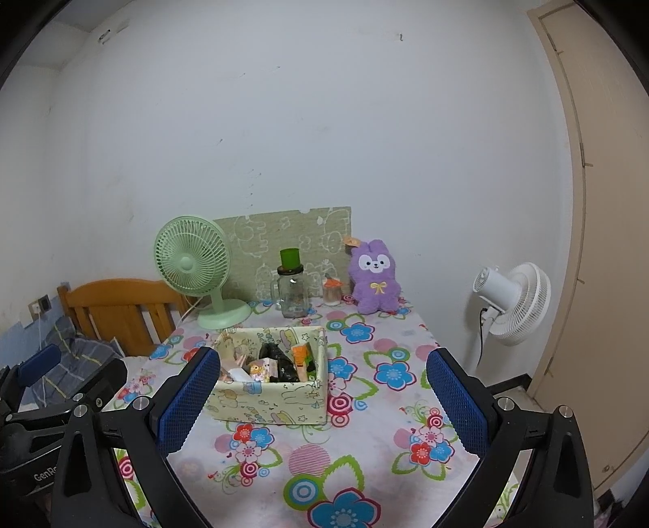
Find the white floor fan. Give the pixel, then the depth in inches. (513, 305), 24.4 inches
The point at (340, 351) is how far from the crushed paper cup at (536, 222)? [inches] I can't spot any crushed paper cup.
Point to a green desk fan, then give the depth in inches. (194, 268), 21.5 inches
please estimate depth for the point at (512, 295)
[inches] About 24.3 inches
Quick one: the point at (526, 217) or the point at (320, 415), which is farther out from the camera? The point at (526, 217)
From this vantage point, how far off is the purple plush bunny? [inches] About 26.5 inches
